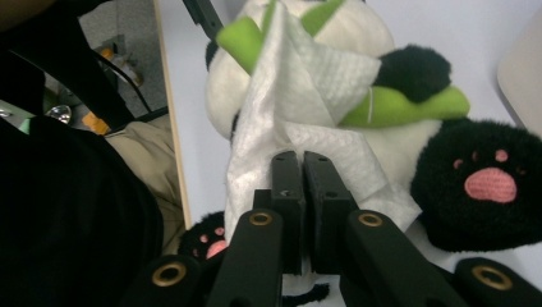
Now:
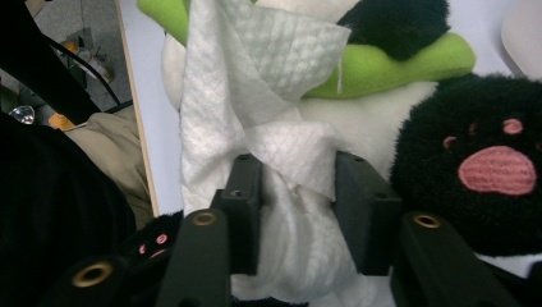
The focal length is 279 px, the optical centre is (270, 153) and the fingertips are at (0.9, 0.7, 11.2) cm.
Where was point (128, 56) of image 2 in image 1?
[166, 68]
